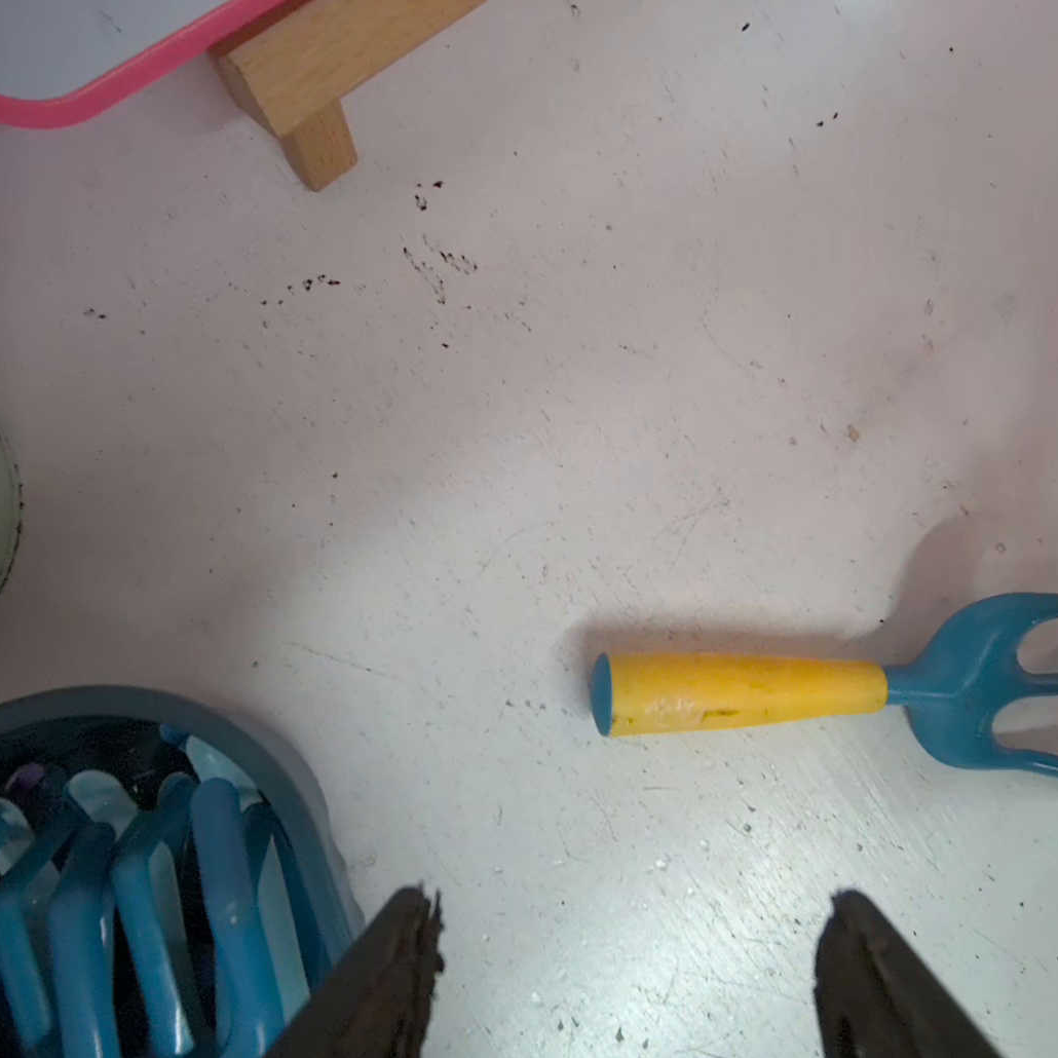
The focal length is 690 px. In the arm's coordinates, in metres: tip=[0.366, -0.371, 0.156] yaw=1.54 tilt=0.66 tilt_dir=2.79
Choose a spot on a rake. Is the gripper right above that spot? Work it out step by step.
Rake: at (755, 691)
Spot straight below the gripper: (525, 772)
Gap right in the image ≈ 0.073 m
Gap up in the image ≈ 0.024 m
Image right, in the arm's axes = (cos(yaw), sin(yaw)) = (cos(1.54), sin(1.54)) = (0.031, 1.000)
Image up, in the arm's axes = (-sin(yaw), cos(yaw)) = (-1.000, 0.031)
Move = gap right × image right + gap up × image up = 0.073 × (0.031, 1.000) + 0.024 × (-1.000, 0.031) = (-0.022, 0.074) m
Goal = tip + move = (0.366, -0.371) + (-0.022, 0.074) = (0.344, -0.297) m
Length of the move = √((-0.022)² + 0.074²) = 0.077 m
Lined up (within 0.02 m)? 0.077 ≥ 0.02, so no
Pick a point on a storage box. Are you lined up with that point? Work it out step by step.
Storage box: at (83, 705)
Spot straight below the gripper: (525, 772)
Gap right in the image ≈ -0.099 m
Gap up in the image ≈ 0.027 m
Image right, in the arm's axes = (cos(yaw), sin(yaw)) = (cos(1.54), sin(1.54)) = (0.031, 1.000)
Image up, in the arm's axes = (-sin(yaw), cos(yaw)) = (-1.000, 0.031)
Move = gap right × image right + gap up × image up = -0.099 × (0.031, 1.000) + 0.027 × (-1.000, 0.031) = (-0.030, -0.098) m
Goal = tip + move = (0.366, -0.371) + (-0.030, -0.098) = (0.336, -0.469) m
Length of the move = √((-0.030)² + (-0.098)²) = 0.102 m
Lined up (within 0.02 m)? 0.102 ≥ 0.02, so no
